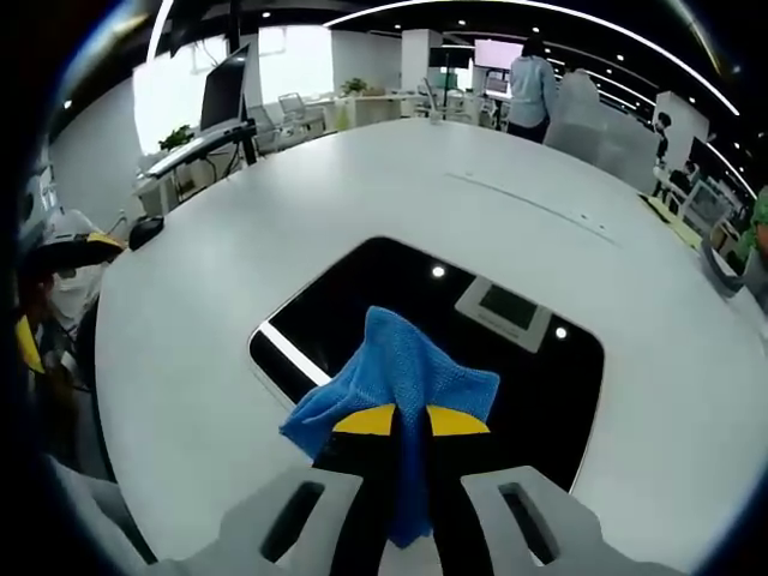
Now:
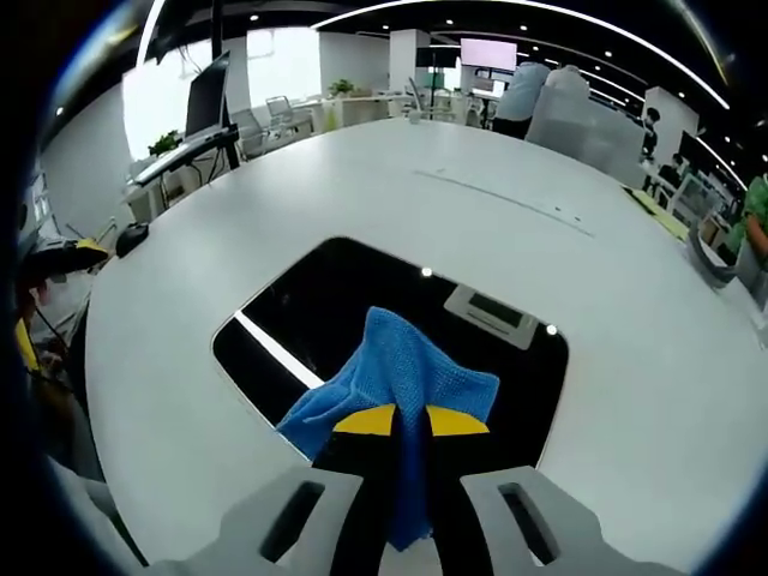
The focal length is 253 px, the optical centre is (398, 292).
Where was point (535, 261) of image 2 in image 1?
[558, 266]
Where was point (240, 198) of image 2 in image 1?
[257, 195]
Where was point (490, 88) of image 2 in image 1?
[503, 89]
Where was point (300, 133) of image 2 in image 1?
[312, 131]
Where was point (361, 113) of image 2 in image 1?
[374, 112]
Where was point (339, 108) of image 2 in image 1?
[351, 107]
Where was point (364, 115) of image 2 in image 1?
[376, 114]
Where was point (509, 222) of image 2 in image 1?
[532, 227]
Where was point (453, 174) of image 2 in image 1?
[474, 177]
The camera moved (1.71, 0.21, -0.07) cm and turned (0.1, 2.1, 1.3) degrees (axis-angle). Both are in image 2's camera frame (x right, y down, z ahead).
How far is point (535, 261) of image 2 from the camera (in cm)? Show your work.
Same point in image 1: (558, 266)
Lens distortion: too large to triangulate
Depth by eye ~ 22.9 cm
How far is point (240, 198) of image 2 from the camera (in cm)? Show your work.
Same point in image 1: (257, 195)
Lens distortion: too large to triangulate
Depth by eye ~ 35.0 cm
